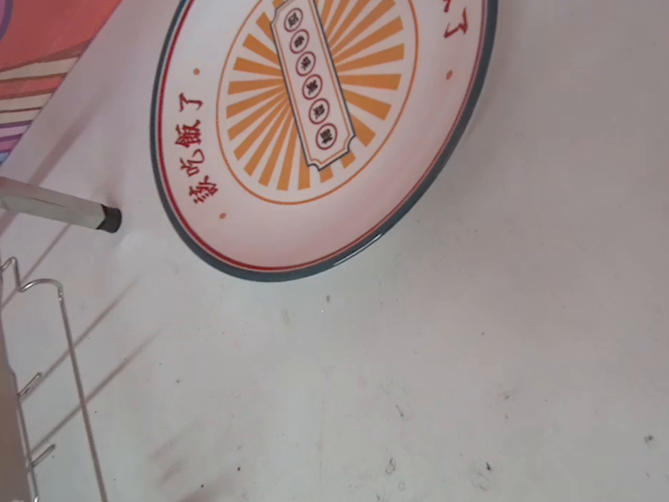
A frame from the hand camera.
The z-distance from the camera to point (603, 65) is 18 centimetres.
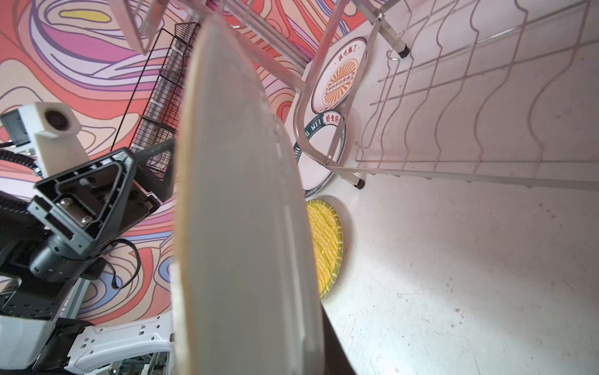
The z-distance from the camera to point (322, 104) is 54 centimetres.
